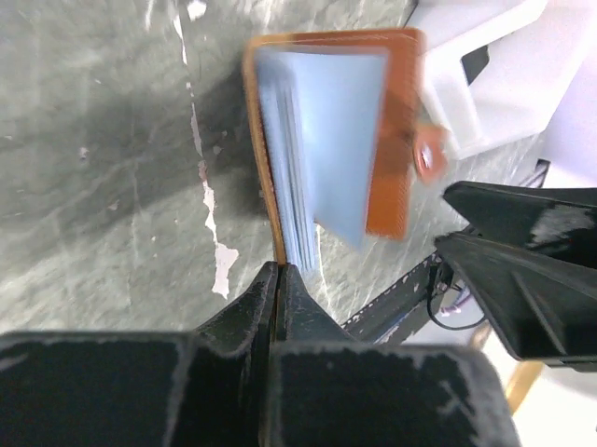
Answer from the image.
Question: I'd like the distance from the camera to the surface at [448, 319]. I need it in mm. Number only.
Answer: 562

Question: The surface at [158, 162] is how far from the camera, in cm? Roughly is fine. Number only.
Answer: 16

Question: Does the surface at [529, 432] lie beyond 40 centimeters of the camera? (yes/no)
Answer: Yes

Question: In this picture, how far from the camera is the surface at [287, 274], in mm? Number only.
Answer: 131

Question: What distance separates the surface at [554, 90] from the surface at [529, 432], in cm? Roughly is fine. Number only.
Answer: 96

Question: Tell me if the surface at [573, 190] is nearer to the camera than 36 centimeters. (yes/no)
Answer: Yes

